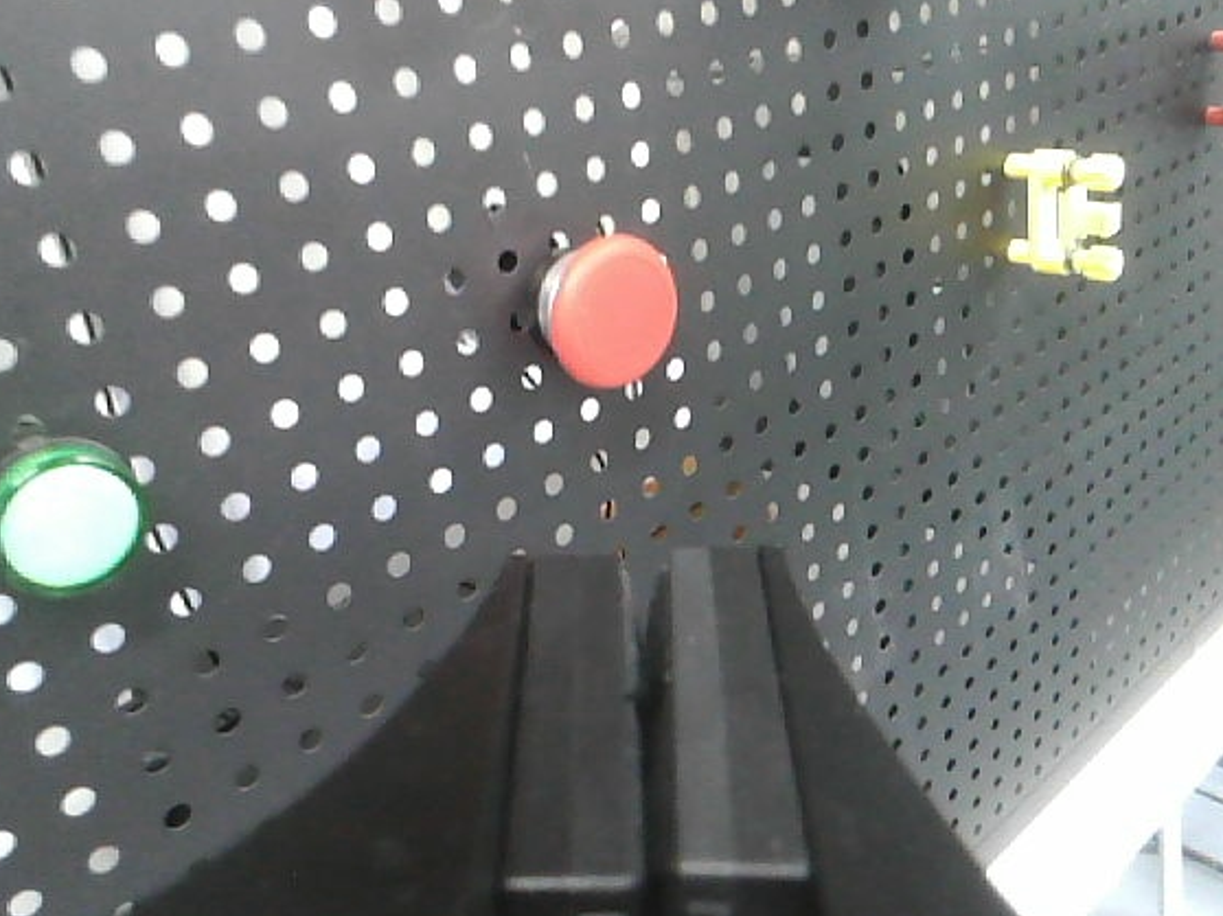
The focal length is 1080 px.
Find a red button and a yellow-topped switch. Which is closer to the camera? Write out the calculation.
Red button: at (610, 292), depth ≈ 26.8 cm
Yellow-topped switch: at (1068, 222), depth ≈ 38.0 cm
Compare the depths: 26.8 < 38.0
Closer to the camera: red button
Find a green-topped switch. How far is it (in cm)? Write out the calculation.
Pixel: (64, 516)
Edges: (10, 459), (120, 569)
Apparent size = sqrt((120 - 10)^2 + (569 - 459)^2) = 156 px
True size ≈ 2.9 cm
Depth = focal length * true size / apparent size = 1080 * 2.9 / 156 = 20.1 cm
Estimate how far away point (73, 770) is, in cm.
23.1
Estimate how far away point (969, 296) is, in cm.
40.3
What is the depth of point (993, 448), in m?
0.429
